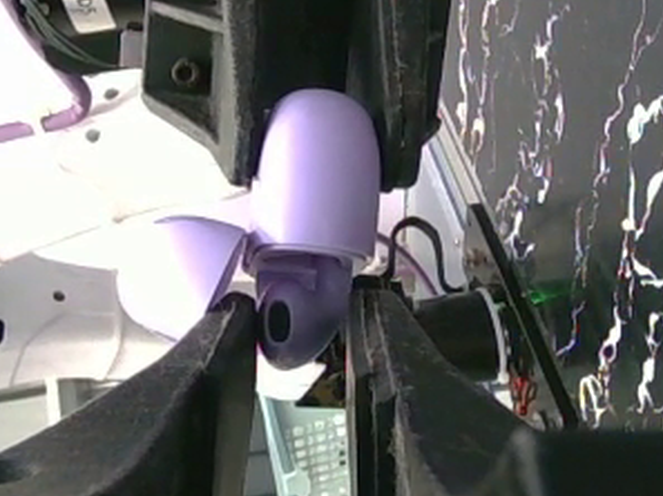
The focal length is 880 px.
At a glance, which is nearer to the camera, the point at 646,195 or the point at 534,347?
the point at 646,195

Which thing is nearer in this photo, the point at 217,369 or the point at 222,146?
the point at 217,369

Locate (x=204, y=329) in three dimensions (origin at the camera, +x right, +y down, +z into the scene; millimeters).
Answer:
(-17, 11, 122)

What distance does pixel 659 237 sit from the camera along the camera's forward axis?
365mm

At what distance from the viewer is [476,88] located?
1.960ft

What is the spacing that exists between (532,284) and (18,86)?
0.48 meters

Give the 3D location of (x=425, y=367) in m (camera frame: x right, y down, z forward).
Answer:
(0.011, 0.014, 0.104)

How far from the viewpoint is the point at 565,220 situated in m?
0.47

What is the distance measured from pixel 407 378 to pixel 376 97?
0.07m

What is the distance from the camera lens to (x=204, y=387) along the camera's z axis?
0.10m

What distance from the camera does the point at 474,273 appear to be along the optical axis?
65.1cm

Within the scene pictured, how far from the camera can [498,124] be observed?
563 mm

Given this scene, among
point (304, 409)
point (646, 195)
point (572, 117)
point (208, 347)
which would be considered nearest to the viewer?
point (208, 347)

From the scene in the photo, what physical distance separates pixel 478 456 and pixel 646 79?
31.7 centimetres

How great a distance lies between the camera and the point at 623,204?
39.4 cm

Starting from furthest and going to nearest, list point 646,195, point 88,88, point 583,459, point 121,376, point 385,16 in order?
1. point 121,376
2. point 646,195
3. point 88,88
4. point 385,16
5. point 583,459

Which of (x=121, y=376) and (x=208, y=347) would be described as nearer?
(x=208, y=347)

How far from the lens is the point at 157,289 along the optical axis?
147 millimetres

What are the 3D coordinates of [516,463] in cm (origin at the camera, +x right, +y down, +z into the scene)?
(0.9, 1.0, 4.1)

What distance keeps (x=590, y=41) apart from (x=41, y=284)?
0.998 feet

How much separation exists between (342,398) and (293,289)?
0.42 m

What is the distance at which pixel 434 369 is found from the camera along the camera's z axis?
4.05 inches
